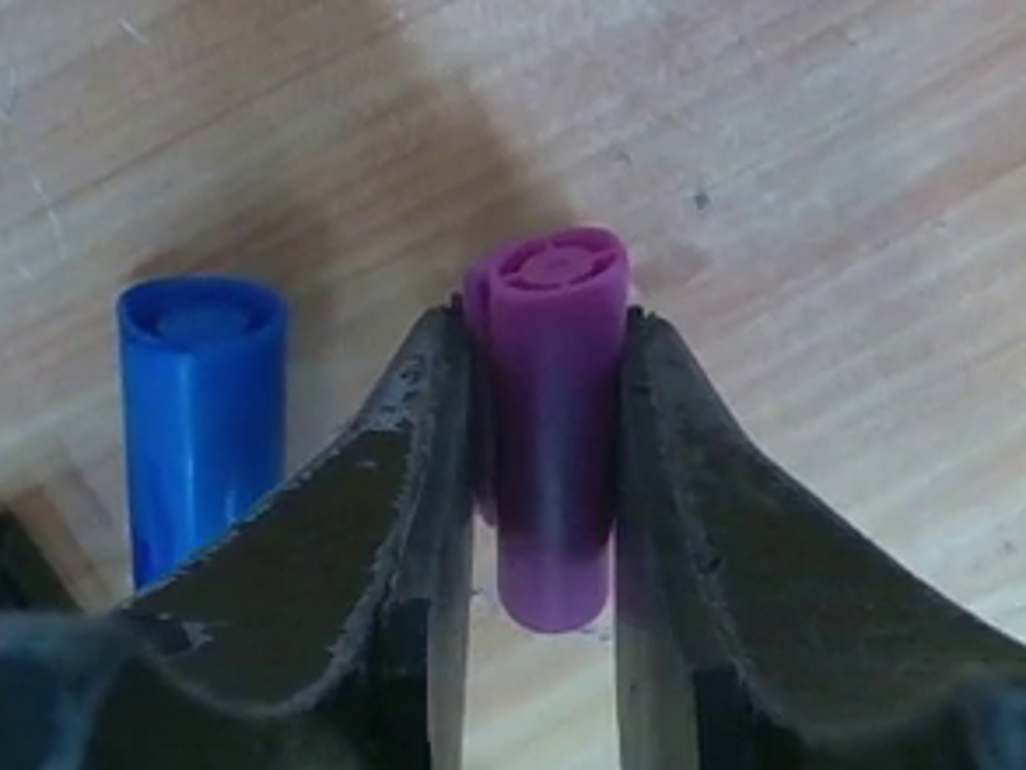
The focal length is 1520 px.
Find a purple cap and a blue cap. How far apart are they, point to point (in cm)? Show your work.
Purple cap: pixel (555, 278), depth ≈ 13.3 cm
Blue cap: pixel (204, 327), depth ≈ 14.0 cm
Offset in the image plane ≈ 3.3 cm
Depth offset = 14.0 − 13.3 = 0.7 cm
Distance = √(offset in the image plane² + depth offset²) = √(3.3² + 0.7²) = 3.4 cm
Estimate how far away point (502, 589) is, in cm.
14.4
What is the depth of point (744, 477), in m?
0.10
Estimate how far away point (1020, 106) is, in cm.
16.1
